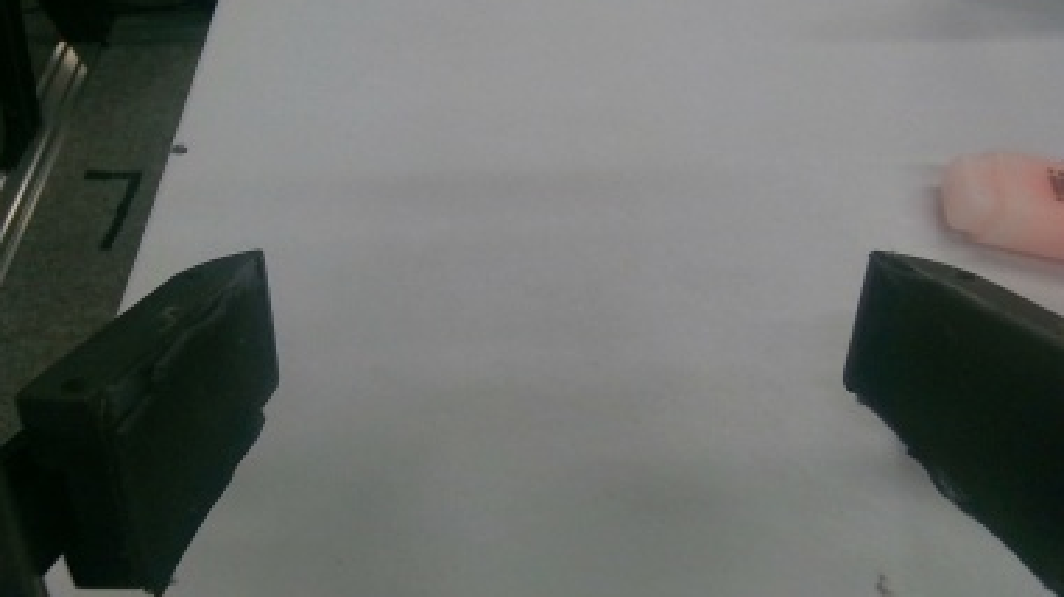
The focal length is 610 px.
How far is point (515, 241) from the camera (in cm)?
15.1
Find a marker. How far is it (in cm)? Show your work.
Pixel: (1020, 205)
Edges: (1008, 250), (1027, 156)
Size in the image = √((1027 − 1008)² + (250 − 156)²) = 96 px
Physical size ≈ 2.4 cm
Distance = focal length × physical size ÷ size in the image = 610 × 2.4 ÷ 96 = 15.2 cm
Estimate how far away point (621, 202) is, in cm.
15.9
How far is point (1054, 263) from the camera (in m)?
0.149
